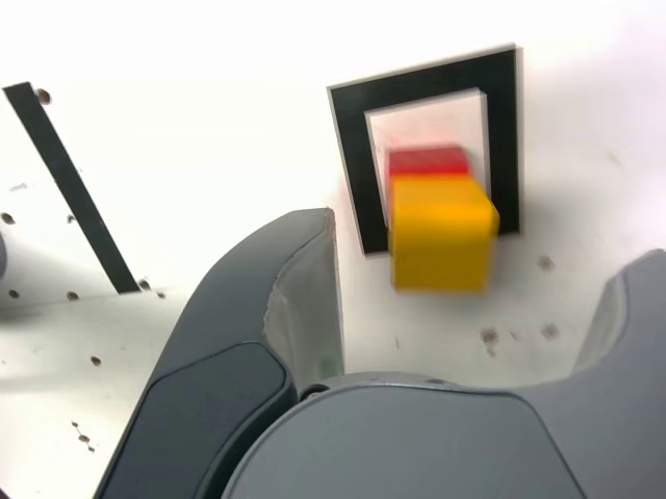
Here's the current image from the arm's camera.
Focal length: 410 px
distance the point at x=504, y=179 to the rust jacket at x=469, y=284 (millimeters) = No rust jacket in view.
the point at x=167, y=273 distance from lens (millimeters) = 290
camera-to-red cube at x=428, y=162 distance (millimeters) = 203
